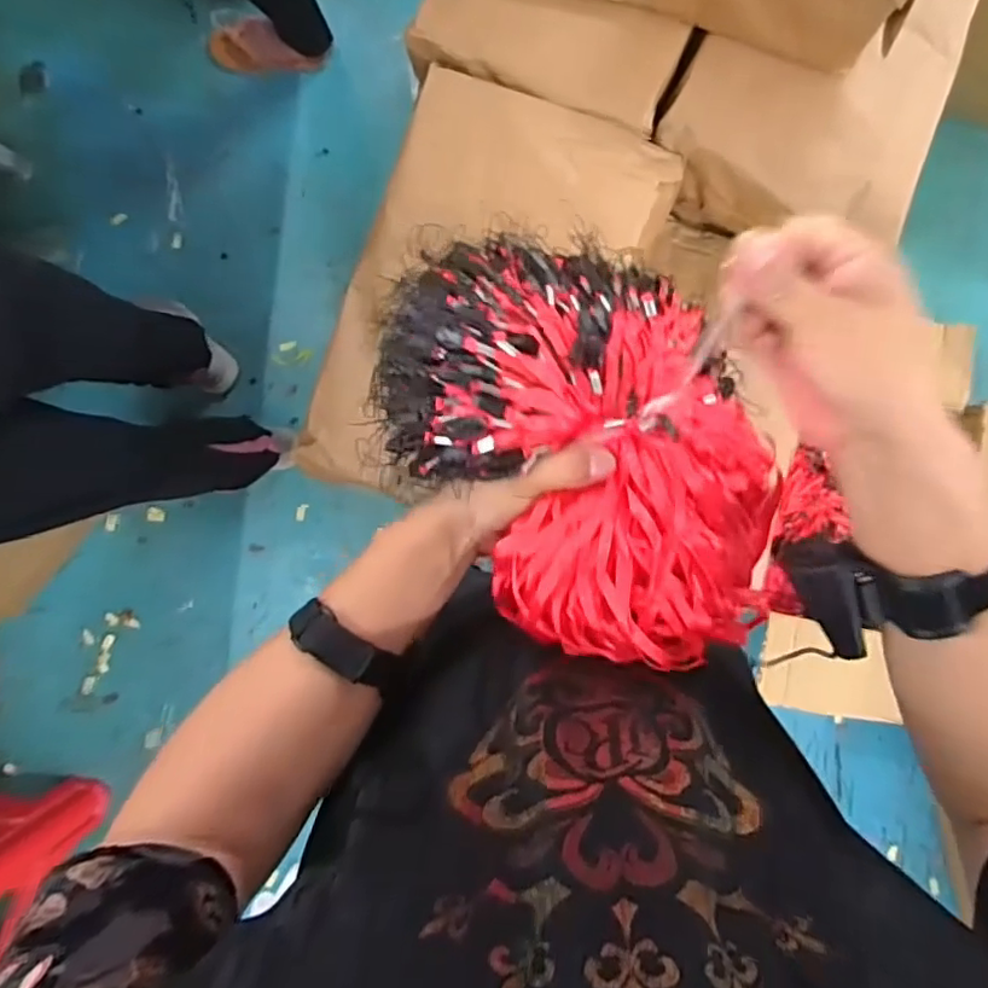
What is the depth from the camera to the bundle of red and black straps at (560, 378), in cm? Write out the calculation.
Edge pixels: (587, 247), (587, 658)
Physical span parallel to the image plane ≈ 25.7 cm
Apparent span = 658 - 247 = 411 px
Focal length ≈ 680 px
Distance from the camera = focal length · physical span / apparent span = 680 · 25.7 / 411 = 42.5 cm
